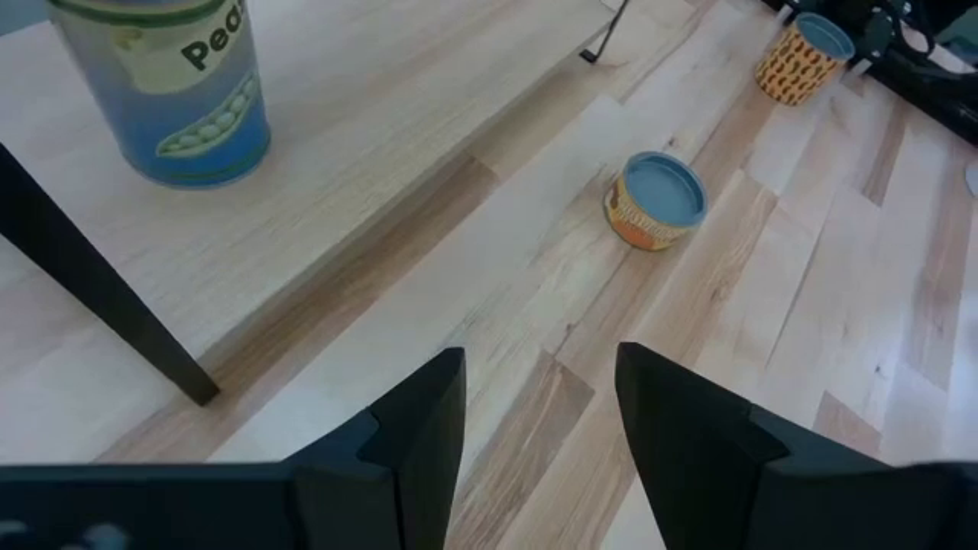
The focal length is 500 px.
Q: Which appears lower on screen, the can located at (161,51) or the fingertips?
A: The fingertips are lower in the photo.
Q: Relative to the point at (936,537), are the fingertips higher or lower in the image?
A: The fingertips are higher in the image.
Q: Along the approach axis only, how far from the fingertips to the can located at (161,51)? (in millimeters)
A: Around 95 millimeters to go.
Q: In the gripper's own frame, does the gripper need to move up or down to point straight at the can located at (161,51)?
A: Shift up.
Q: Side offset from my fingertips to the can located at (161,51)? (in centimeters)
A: About 12.9 centimeters to the left, I think.
